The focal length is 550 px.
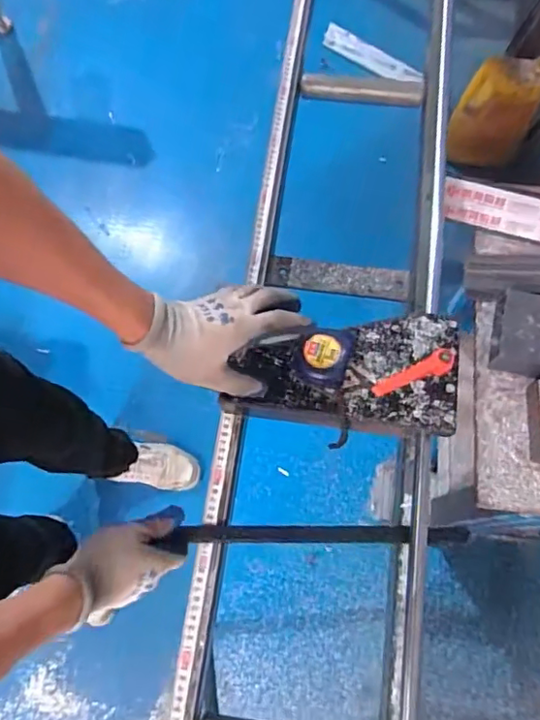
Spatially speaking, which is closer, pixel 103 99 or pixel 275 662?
pixel 275 662

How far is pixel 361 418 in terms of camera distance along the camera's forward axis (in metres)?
0.626

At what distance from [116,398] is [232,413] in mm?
843

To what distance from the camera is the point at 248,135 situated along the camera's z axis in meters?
1.719

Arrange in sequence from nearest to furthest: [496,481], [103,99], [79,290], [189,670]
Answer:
[79,290] → [189,670] → [496,481] → [103,99]

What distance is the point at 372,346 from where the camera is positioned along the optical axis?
2.131 ft

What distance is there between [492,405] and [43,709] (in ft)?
3.757

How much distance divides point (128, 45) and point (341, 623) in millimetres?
2019

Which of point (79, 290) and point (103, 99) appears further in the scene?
point (103, 99)

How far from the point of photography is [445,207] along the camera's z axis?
82.7 cm

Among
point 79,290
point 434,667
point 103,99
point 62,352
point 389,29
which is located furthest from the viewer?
point 103,99

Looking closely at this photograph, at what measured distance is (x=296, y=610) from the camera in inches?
49.06

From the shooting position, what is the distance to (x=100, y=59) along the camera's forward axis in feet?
6.436

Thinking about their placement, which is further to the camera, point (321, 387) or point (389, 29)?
point (389, 29)

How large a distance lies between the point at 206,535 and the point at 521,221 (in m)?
0.632

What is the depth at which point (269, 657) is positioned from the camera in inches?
48.15

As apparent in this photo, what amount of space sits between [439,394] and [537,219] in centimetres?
37.3

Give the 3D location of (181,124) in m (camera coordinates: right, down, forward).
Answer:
(-0.297, -0.794, 1.865)

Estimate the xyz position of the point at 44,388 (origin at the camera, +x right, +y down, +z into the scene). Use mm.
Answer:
(-381, 47, 939)

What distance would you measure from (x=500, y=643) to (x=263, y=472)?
2.098 ft

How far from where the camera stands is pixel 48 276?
47.0cm

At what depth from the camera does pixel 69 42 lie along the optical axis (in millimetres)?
1938

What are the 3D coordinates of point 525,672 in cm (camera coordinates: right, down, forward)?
(54.0, 65.9, 116.4)
